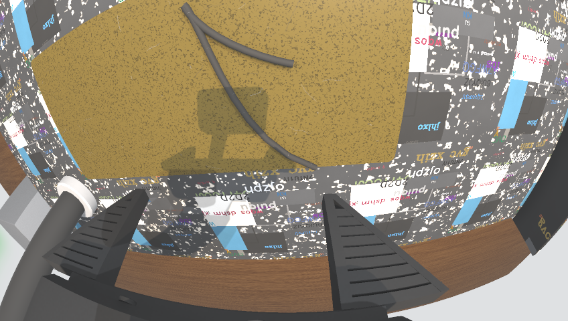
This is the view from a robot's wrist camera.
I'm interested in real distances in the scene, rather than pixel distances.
* **pixel (485, 115) to pixel (93, 63) straight line:** 17.9 inches
* **3D dist pixel (317, 194) to pixel (235, 178):** 4.1 inches
* **farther target (pixel (259, 91), pixel (345, 181)):** pixel (345, 181)
* **estimated depth of pixel (235, 178):** 10.9 inches
* **nearer item, pixel (93, 63) vs pixel (485, 115):** pixel (93, 63)
